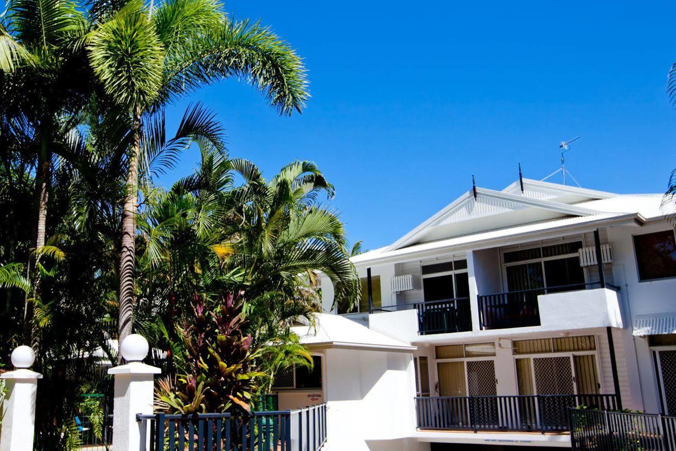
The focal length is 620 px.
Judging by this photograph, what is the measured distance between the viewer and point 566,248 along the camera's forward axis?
18.4 metres

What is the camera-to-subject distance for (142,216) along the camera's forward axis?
448 inches

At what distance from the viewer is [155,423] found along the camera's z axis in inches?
274

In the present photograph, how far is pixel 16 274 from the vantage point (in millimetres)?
9177

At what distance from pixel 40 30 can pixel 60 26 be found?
1.10ft

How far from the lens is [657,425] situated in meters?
11.9

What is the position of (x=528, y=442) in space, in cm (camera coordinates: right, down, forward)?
(453, 520, 1523)

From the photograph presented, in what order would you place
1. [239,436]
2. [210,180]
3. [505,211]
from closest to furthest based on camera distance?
[239,436] → [210,180] → [505,211]

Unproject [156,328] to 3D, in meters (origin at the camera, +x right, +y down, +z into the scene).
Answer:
(-3.31, 1.87, 11.06)

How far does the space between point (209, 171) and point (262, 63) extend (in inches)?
115

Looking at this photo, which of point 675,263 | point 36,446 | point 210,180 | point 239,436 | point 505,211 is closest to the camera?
point 239,436

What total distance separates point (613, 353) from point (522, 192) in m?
7.92

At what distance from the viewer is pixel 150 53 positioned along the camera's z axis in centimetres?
962

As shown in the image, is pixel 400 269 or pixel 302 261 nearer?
pixel 302 261

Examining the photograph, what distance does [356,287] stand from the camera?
1498cm

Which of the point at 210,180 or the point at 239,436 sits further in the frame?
the point at 210,180

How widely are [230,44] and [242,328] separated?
16.6 ft

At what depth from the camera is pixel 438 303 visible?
1874cm

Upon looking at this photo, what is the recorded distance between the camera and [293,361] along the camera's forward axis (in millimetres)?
12742

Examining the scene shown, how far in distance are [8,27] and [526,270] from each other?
15.1 m

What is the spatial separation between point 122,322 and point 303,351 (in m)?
4.04

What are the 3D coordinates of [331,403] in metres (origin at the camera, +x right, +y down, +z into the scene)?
(-0.17, 4.49, 15.65)

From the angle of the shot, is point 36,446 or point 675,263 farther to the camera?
point 675,263
